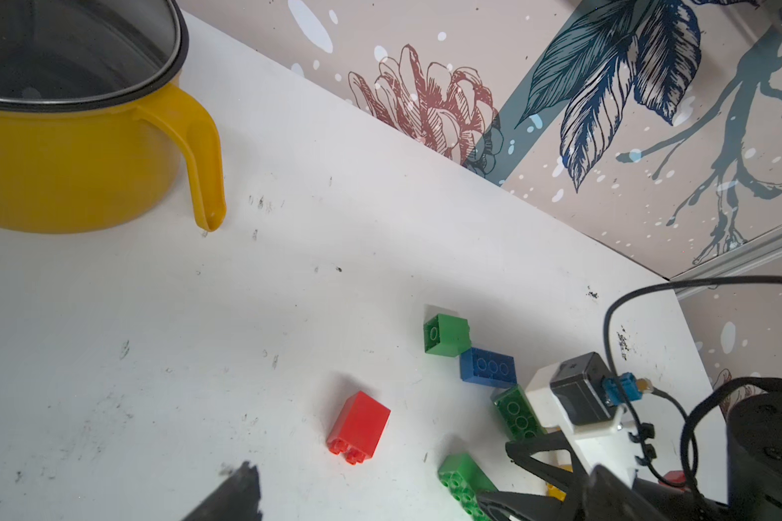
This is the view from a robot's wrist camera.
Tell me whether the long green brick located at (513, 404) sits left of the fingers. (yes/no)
No
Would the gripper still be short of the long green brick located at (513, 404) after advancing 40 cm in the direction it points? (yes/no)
No
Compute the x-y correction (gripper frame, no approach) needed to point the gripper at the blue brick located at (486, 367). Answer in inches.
Right: 2.9 in / down: 5.9 in
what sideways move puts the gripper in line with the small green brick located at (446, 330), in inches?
Right: 1.1 in
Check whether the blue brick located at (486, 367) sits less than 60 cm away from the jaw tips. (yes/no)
Yes
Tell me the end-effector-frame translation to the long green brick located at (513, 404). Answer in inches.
Right: 4.0 in / down: 7.2 in / forward: 8.4 in
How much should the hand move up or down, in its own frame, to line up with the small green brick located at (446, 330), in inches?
Down: 4.0 in
